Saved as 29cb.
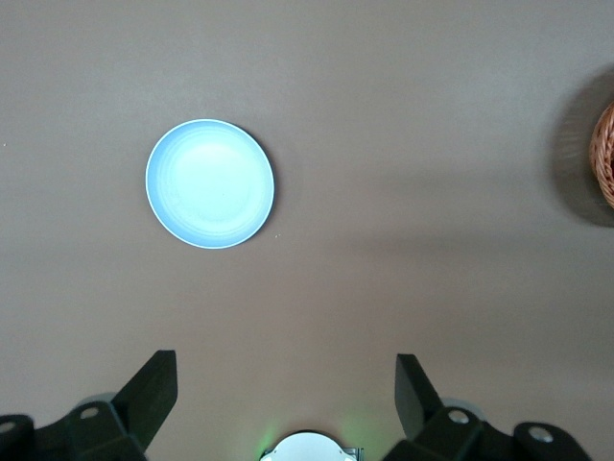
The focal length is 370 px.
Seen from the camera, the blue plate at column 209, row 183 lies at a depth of 58.5 cm.
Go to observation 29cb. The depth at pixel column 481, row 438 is 9.8 cm.
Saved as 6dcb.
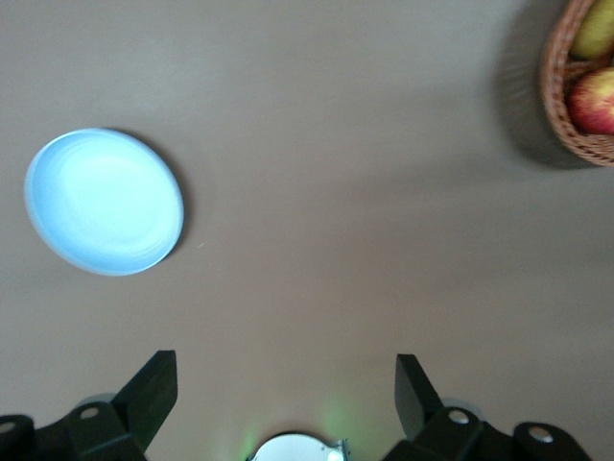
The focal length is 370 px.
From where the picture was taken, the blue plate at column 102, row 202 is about 50.4 cm away.
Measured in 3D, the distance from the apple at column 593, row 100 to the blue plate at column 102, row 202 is 61.6 cm.
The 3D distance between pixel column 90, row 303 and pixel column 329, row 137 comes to 43.8 cm.
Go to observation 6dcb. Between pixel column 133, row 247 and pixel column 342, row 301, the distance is 31.8 cm.
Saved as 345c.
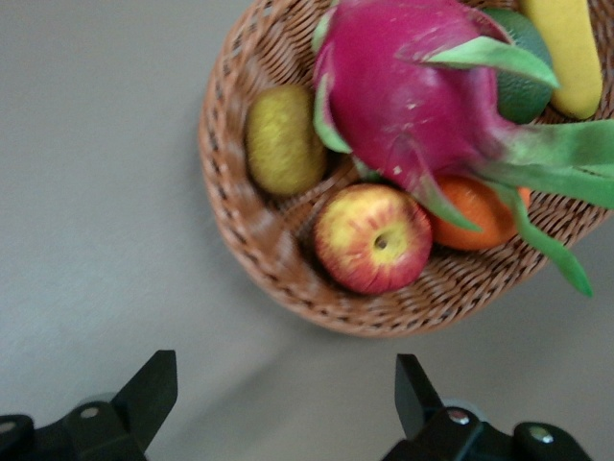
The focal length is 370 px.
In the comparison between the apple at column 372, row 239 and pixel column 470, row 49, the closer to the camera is pixel column 470, row 49.
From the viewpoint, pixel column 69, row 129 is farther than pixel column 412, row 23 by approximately 7.7 cm.
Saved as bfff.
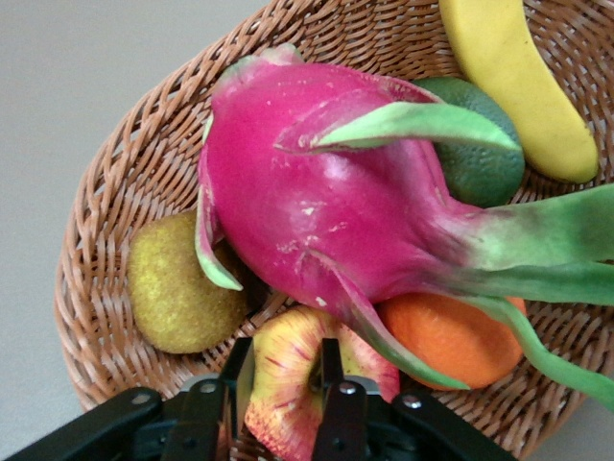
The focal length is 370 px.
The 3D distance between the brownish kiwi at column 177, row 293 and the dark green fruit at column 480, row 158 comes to 15.1 cm.
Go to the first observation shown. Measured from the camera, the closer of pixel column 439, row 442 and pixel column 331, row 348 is pixel column 439, row 442.
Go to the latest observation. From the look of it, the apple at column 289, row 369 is 15.0 cm from the camera.
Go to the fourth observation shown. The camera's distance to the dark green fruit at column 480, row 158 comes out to 17.5 cm.
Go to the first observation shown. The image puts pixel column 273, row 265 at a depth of 62.5 cm.
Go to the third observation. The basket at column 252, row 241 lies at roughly 21.8 cm from the camera.
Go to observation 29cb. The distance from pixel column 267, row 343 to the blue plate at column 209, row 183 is 29.6 cm.
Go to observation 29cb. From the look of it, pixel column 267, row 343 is 66.4 cm from the camera.
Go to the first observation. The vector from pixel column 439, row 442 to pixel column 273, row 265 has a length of 54.0 cm.
